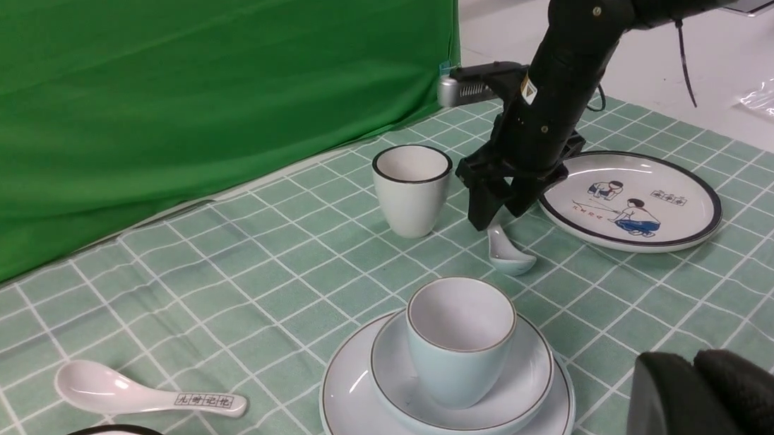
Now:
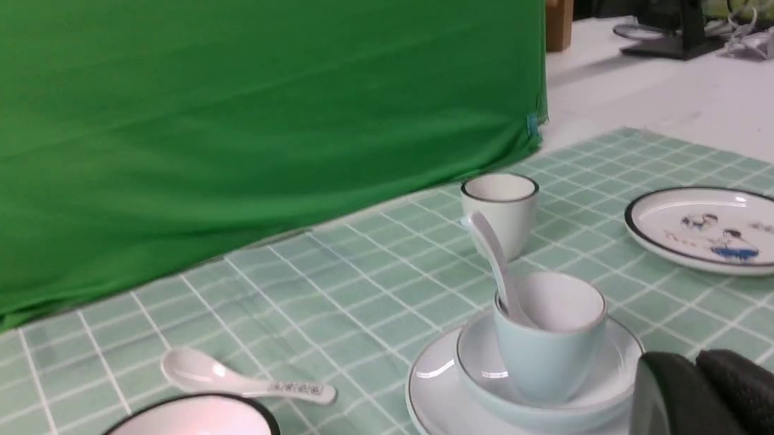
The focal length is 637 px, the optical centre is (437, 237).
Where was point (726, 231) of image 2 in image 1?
[630, 200]
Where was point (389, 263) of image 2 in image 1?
[299, 242]
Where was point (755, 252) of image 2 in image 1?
[657, 224]
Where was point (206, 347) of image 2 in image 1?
[104, 351]
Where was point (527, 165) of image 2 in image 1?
[440, 119]
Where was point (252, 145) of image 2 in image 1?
[140, 114]
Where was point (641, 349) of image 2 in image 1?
[549, 353]
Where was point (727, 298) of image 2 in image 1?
[628, 277]
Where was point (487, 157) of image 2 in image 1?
[399, 111]
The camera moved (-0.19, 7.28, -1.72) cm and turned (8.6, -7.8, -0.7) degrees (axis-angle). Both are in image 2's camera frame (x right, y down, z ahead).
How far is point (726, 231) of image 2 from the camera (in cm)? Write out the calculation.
Match in image 1: (630, 200)
Lens distortion: small
Without the rotation = (630, 200) rotated by (-8.6, 7.8, 0.7) degrees = (730, 300)
Disparity in y = 300 - 231 = 69 px
Pixels from centre = 300 - 237 = 63 px
Depth = (focal length × move down - pixels from centre × move ahead) / disparity = (637 × 7.28 - 63 × (-1.72)) / 69 = (4637.36 - (-108.36)) / 69 = 4745.72 / 69 = 68.8 cm
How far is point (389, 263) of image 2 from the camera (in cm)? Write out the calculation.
Match in image 1: (299, 242)
Lens distortion: small
Without the rotation = (299, 242) rotated by (-8.6, 7.8, 0.7) degrees = (386, 336)
Disparity in y = 336 - 263 = 73 px
Pixels from centre = 336 - 237 = 99 px
Depth = (focal length × move down - pixels from centre × move ahead) / disparity = (637 × 7.28 - 99 × (-1.72)) / 73 = (4637.36 - (-170.28)) / 73 = 4807.64 / 73 = 65.9 cm
